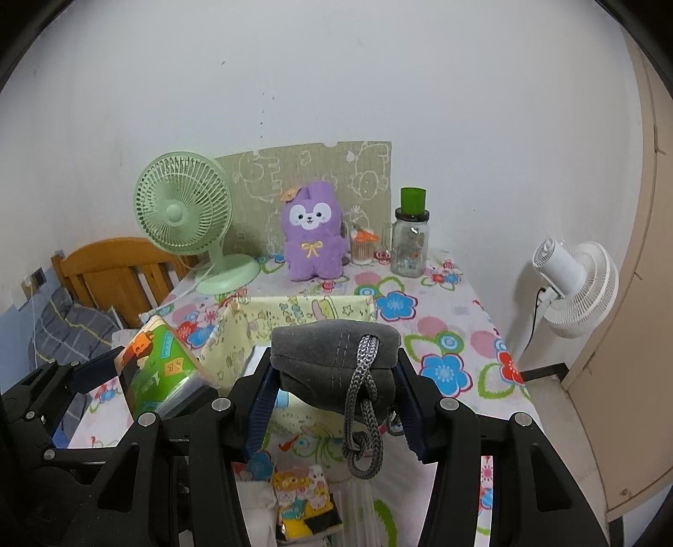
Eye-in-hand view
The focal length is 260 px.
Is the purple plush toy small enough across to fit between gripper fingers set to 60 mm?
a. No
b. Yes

a

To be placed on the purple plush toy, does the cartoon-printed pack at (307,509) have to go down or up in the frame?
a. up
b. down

a

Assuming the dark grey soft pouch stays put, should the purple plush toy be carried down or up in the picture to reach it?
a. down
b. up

a

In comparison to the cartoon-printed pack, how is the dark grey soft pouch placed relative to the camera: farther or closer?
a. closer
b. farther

a

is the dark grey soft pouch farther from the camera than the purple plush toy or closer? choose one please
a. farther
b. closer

b

